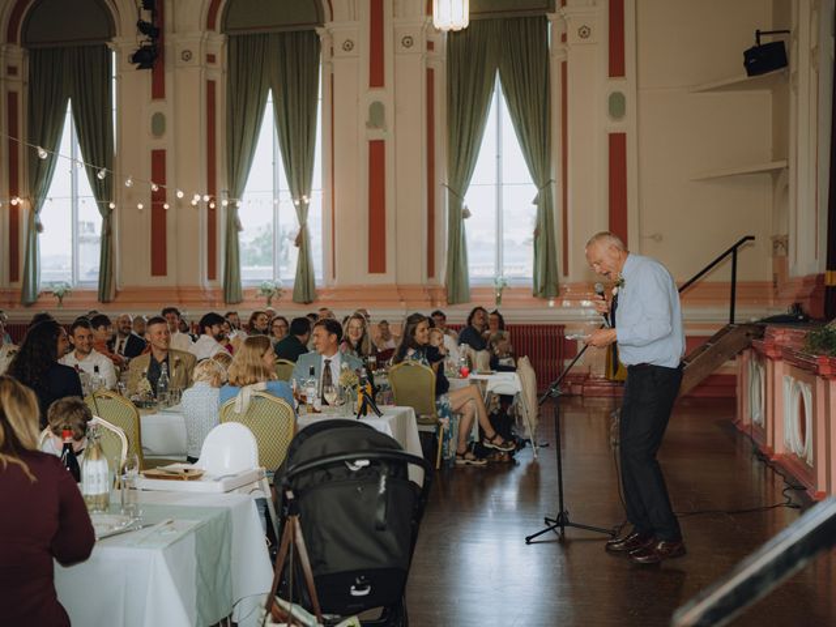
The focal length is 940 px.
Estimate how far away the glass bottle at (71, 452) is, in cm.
353.1
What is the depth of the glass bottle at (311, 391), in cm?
635.9
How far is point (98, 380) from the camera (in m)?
6.848
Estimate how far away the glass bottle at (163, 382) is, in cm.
656.8
